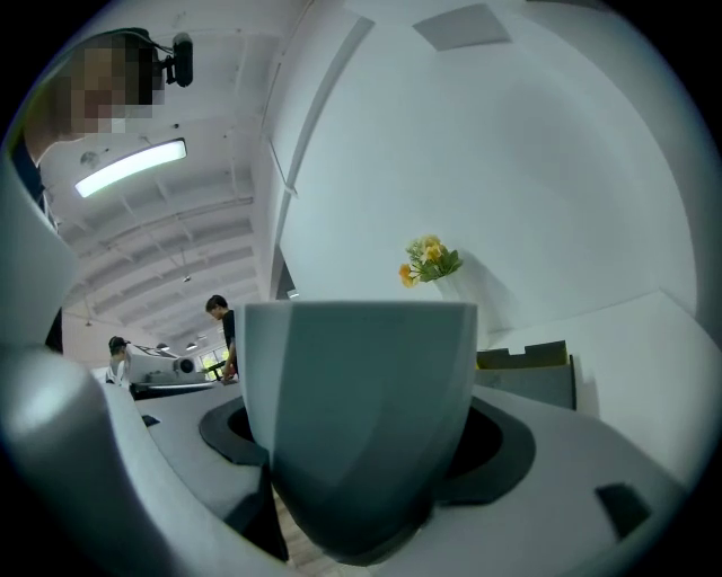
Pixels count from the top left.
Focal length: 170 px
What's the camera's distance to the point at [366, 180]? Give it in m.
around 0.66 m
Which of the point at [243, 221] and the point at [263, 195] is the camera farther from?
the point at [243, 221]
Along the optical axis, what's the offset from the point at [437, 232] to the point at [310, 262]? Give it in m.
around 0.89 m
Order the point at [213, 216] and the point at [371, 154] by distance to the camera: which is closest?
the point at [371, 154]
